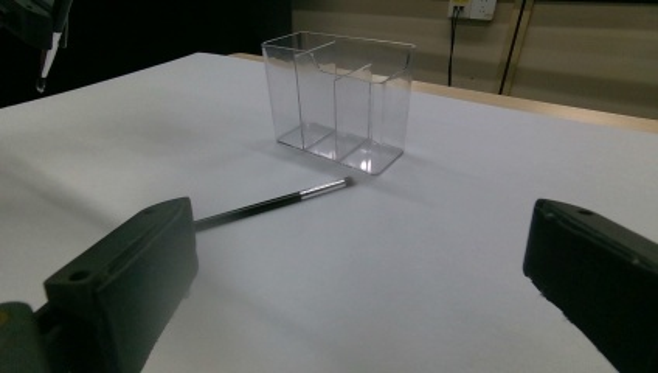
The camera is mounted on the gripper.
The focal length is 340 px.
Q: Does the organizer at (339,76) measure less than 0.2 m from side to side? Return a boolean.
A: true
